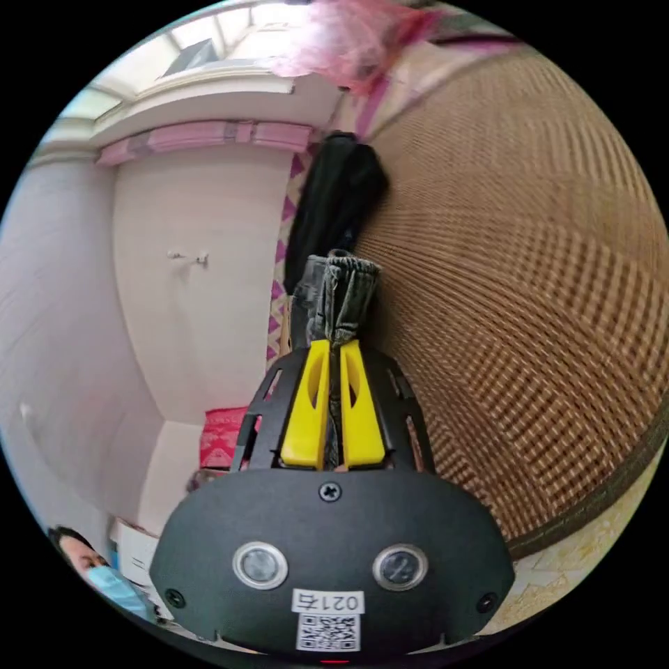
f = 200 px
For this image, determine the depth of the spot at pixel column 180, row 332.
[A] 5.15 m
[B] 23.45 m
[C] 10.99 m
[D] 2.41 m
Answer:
D
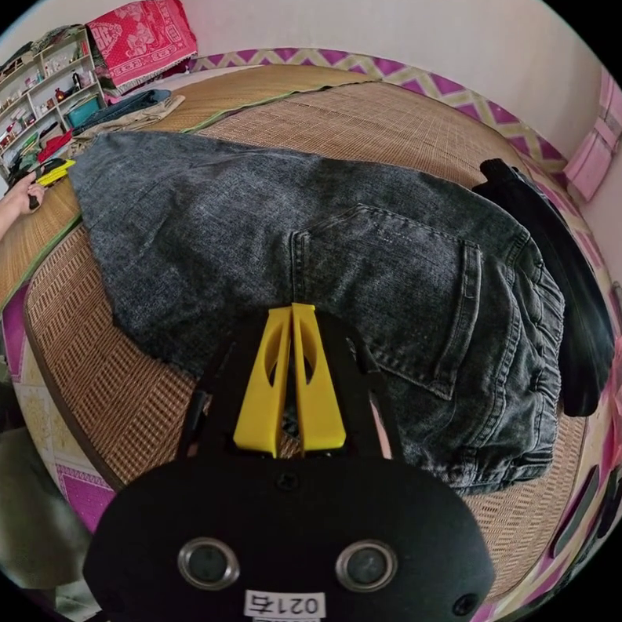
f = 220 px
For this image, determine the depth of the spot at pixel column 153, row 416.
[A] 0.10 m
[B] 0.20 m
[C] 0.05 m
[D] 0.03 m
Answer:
B
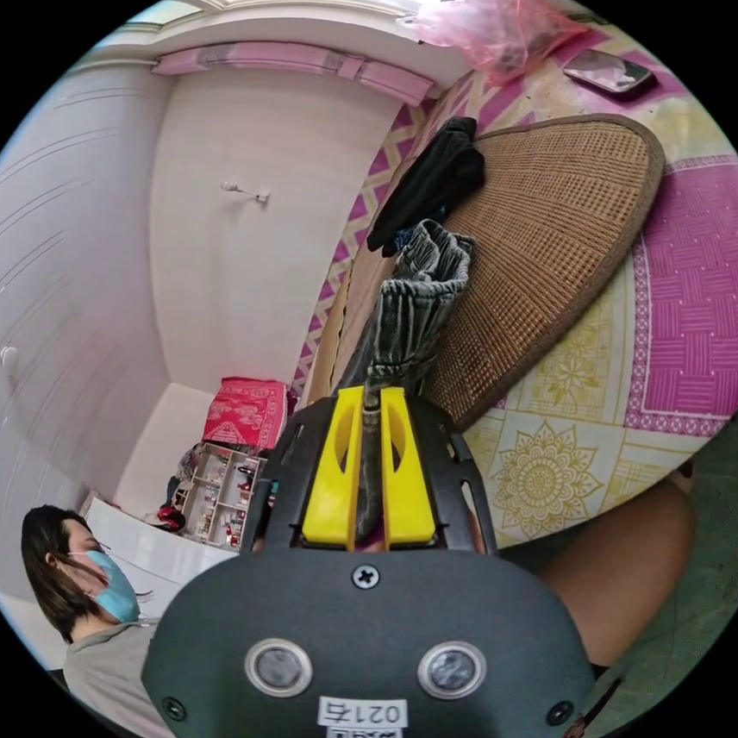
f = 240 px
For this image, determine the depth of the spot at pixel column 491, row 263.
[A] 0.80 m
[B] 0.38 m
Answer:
B
